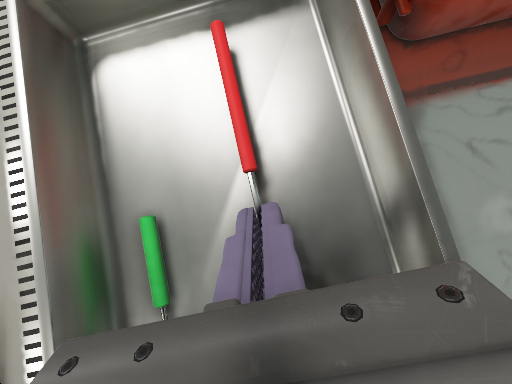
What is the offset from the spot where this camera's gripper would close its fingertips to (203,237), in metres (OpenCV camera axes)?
(-0.040, 0.015, 0.017)

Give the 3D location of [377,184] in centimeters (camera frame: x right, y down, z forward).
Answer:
(8.0, -0.5, 15.8)

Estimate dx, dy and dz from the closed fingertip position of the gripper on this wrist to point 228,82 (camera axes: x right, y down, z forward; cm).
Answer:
(-2.2, -9.0, 0.9)

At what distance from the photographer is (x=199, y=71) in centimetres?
18.5

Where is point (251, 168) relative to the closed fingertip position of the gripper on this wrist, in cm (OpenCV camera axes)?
(-0.6, -3.2, 0.0)

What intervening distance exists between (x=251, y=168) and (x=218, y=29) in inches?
3.96

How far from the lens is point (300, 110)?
0.174 metres

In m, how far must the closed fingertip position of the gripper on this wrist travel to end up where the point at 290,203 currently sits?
0.027

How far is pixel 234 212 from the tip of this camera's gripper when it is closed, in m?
0.025

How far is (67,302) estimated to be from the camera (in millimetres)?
134

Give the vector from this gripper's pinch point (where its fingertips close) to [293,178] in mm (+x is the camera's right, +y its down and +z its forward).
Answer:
(23, -26, 17)

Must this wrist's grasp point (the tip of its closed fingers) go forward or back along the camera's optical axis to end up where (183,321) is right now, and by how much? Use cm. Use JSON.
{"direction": "back", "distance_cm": 8.8}

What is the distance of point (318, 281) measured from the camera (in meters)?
0.159

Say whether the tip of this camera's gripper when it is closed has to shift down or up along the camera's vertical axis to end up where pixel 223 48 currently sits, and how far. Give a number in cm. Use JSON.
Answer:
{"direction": "up", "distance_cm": 11.5}

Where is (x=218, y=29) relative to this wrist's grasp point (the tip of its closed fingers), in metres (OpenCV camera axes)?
(-0.029, -0.129, 0.014)

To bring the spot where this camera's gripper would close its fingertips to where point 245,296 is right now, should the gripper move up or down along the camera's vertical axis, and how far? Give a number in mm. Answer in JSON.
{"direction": "down", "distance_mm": 19}

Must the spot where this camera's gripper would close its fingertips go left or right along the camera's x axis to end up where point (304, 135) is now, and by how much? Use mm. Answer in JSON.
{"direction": "right", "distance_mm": 31}

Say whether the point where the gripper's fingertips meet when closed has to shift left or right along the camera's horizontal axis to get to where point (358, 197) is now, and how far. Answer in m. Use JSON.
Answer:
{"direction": "right", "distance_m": 0.066}
